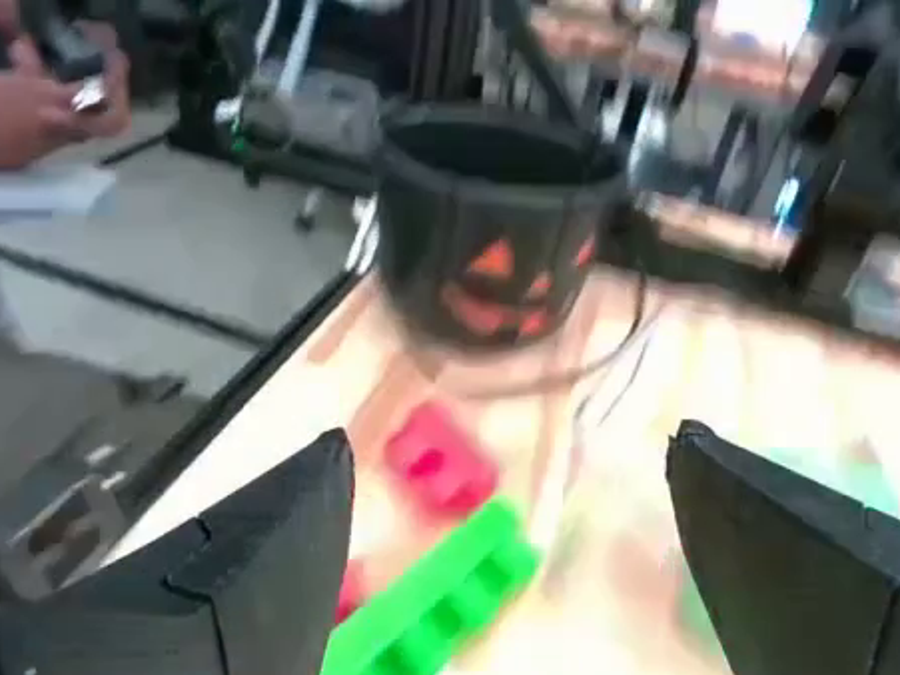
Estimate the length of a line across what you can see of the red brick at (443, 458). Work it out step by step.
True span ≈ 4.9 cm
Endpoints: (403, 492), (472, 435)
Span in pixels = √((472 − 403)² + (492 − 435)²) = 89 px
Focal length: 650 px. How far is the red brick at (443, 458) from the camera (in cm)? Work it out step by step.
Depth = focal length × true span ÷ span in pixels = 650 × 4.9 ÷ 89 = 35.8 cm
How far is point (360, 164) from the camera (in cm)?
64.6
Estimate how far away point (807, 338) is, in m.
0.54
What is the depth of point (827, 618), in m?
0.07
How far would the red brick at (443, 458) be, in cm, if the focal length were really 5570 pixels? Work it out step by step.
Depth = focal length × true span ÷ span in pixels = 5570 × 4.9 ÷ 89 = 306.7 cm
